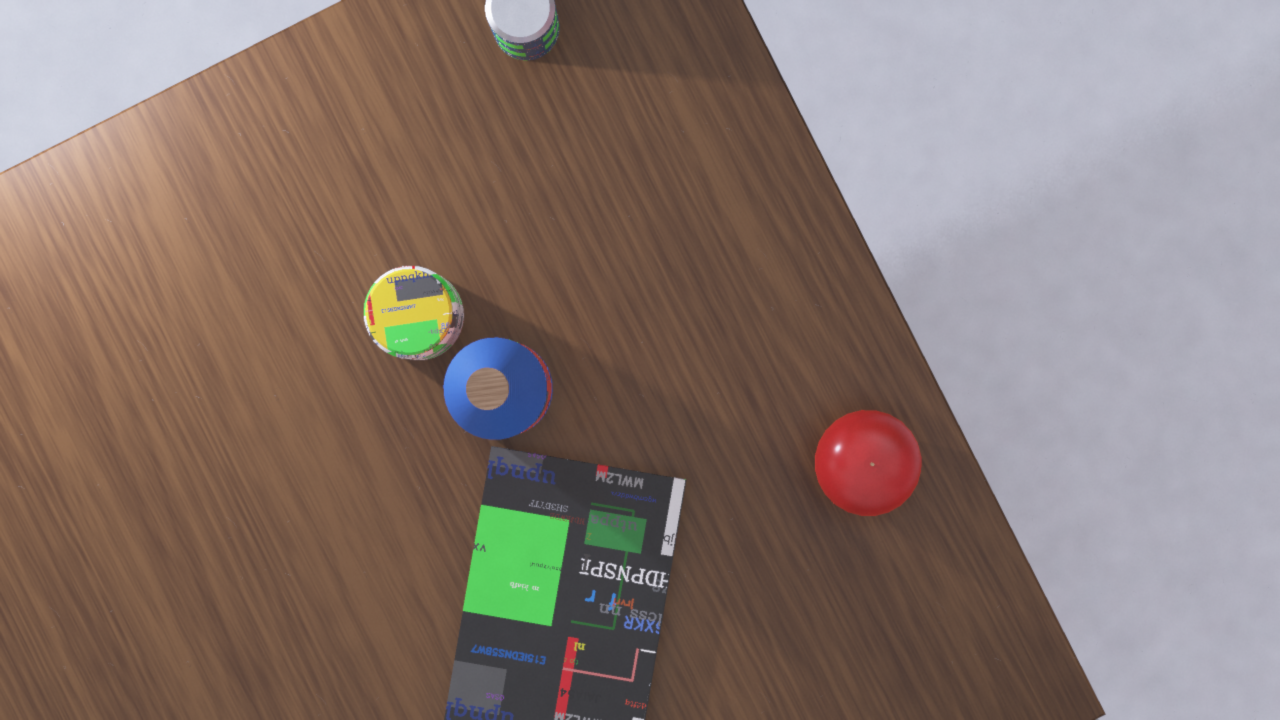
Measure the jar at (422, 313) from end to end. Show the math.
Actual span ≈ 7.7 cm
Endpoints: (364, 313), (463, 313)
Span in the image = 463 − 364 = 99 px
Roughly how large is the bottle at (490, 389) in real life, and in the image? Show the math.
Actual span ≈ 8.1 cm
Endpoints: (444, 389), (552, 389)
Span in the image = 552 − 444 = 108 px
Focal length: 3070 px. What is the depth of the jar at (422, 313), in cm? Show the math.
Depth = focal length × actual span / span in the image = 3070 × 7.7 / 99 = 238.8 cm
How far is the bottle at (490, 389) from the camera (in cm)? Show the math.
Depth = focal length × actual span / span in the image = 3070 × 8.1 / 108 = 230.2 cm
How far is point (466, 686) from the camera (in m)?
2.444
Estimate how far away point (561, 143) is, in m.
2.467
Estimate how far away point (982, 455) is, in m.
3.267
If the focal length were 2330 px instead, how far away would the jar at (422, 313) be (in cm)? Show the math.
Depth = focal length × actual span / span in the image = 2330 × 7.7 / 99 = 181.2 cm
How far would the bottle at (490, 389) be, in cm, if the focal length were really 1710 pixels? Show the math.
Depth = focal length × actual span / span in the image = 1710 × 8.1 / 108 = 128.2 cm
